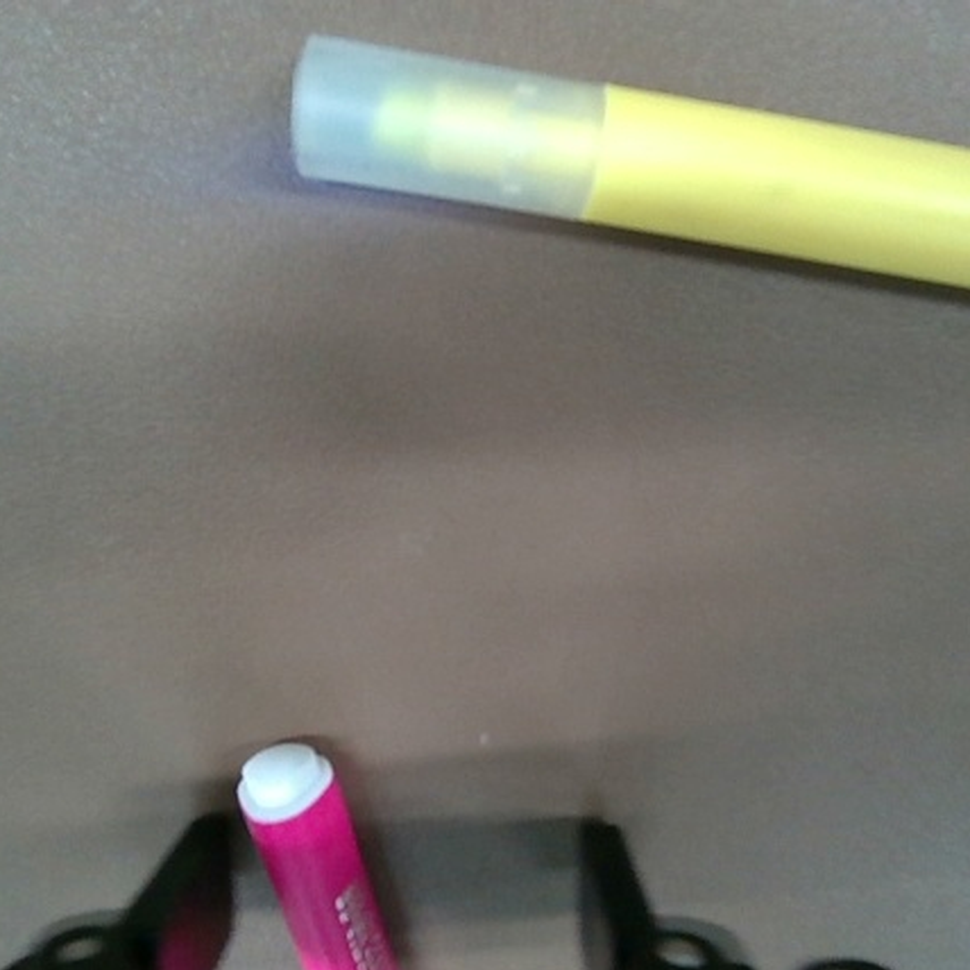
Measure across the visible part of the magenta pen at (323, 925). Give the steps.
True span ≈ 1.6 cm
Edges: (290, 937), (380, 907)
Span in the image = √((380 − 290)² + (937 − 907)²) = 95 px
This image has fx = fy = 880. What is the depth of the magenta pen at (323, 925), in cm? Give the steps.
Distance = focal length × true span ÷ span in the image = 880 × 1.6 ÷ 95 = 14.8 cm
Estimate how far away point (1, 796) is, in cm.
14.7
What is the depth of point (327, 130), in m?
0.102
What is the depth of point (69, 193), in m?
0.112
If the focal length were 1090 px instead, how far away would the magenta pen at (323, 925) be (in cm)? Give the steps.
Distance = focal length × true span ÷ span in the image = 1090 × 1.6 ÷ 95 = 18.4 cm
